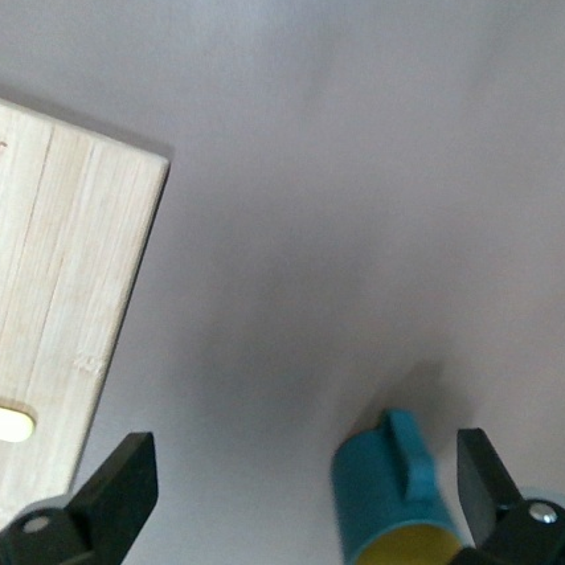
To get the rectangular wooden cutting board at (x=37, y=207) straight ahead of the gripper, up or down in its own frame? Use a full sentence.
In the end effector's frame, the vertical direction toward the rectangular wooden cutting board at (x=37, y=207) is up.
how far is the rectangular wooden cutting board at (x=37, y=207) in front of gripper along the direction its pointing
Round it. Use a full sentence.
Moving straight along its axis, the tool tip reaches the level of the rectangular wooden cutting board at (x=37, y=207) after 14 centimeters.
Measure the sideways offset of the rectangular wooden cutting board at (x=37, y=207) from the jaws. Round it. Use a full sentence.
With respect to the gripper tips, the lateral displacement of the rectangular wooden cutting board at (x=37, y=207) is 16 centimeters to the left.
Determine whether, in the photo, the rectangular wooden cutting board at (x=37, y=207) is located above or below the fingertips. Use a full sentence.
The rectangular wooden cutting board at (x=37, y=207) appears above the fingertips in the photo.
